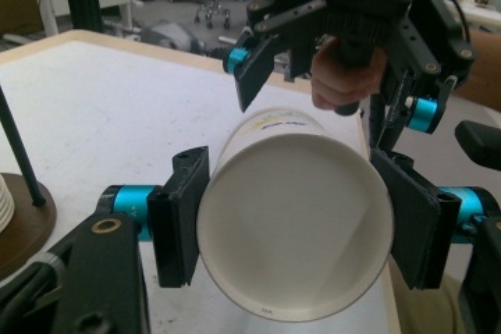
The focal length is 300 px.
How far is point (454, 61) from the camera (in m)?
0.155
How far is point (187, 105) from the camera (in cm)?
40.9
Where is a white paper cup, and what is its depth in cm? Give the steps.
Location: (295, 215)
Opposite edges: (232, 300), (349, 147)
Span in the image = √((349 - 232)² + (300 - 147)²) = 193 px
Actual span ≈ 5.1 cm
Depth = focal length · actual span / span in the image = 300 · 5.1 / 193 = 7.9 cm
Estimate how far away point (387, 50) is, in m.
0.179
